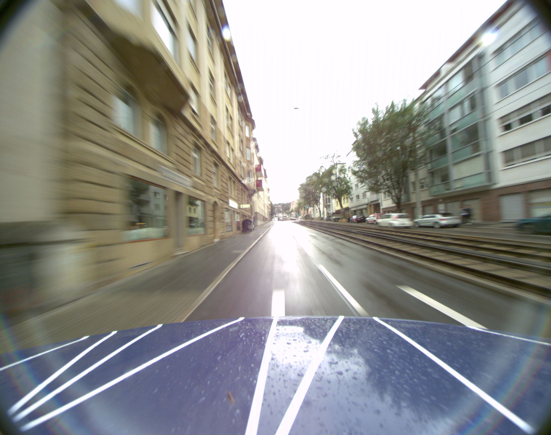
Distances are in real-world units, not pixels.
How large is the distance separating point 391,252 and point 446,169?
20.8 meters

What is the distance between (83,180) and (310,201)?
232 ft

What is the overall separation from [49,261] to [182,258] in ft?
14.1

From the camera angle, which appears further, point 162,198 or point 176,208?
point 176,208

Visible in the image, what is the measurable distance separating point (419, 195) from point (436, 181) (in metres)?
3.44

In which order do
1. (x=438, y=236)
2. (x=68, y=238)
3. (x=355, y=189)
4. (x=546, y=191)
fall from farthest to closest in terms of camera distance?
1. (x=355, y=189)
2. (x=546, y=191)
3. (x=438, y=236)
4. (x=68, y=238)

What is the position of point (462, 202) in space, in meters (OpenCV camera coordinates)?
(19.05, -1.73, 19.88)

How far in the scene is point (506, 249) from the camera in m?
8.04

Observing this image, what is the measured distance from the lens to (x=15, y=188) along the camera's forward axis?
4.18 meters

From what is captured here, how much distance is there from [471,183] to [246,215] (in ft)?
75.8

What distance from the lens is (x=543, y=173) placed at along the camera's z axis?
13.6 metres

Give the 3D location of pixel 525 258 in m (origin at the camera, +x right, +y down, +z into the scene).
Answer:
(8.02, 1.25, 6.23)

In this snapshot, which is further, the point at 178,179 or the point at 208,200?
the point at 208,200

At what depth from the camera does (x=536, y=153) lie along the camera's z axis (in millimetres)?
14027

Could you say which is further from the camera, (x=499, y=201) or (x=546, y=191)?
(x=499, y=201)

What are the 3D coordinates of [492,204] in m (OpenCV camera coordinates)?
(19.01, -1.38, 17.07)

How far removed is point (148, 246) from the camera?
248 inches

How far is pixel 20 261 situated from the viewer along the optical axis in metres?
3.32

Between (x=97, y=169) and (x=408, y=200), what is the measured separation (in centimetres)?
3275

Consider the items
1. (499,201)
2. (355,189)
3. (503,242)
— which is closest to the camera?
(503,242)

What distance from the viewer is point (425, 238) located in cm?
1238

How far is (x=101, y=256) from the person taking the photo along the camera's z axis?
463 centimetres

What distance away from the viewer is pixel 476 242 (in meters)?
9.25
